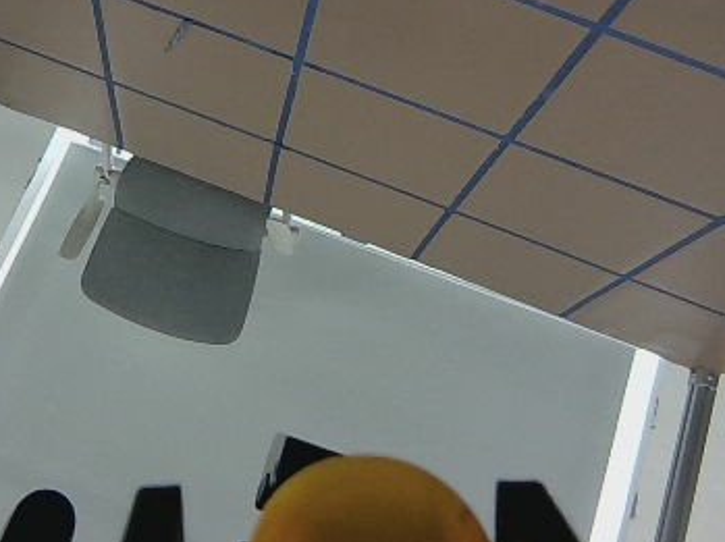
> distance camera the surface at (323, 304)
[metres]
around 2.155 metres
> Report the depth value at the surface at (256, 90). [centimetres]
around 112.0 centimetres
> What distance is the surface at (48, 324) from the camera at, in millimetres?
around 2113 millimetres
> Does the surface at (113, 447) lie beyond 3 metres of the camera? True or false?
false
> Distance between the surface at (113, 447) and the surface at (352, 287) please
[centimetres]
around 62.4 centimetres
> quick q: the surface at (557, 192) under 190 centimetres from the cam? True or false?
true
